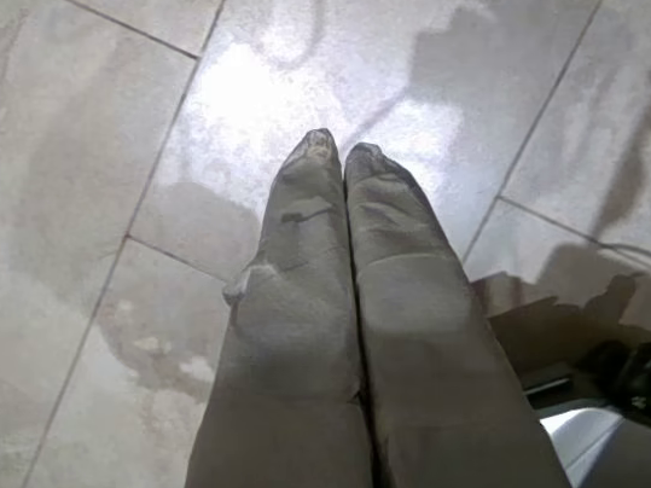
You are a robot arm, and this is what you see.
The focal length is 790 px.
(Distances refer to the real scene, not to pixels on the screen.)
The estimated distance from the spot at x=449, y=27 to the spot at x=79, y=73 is 15.0 in.
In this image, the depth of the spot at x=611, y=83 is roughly 31.4 in.
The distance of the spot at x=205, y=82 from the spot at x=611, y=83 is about 16.0 in.
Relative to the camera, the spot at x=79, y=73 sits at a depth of 31.3 in.
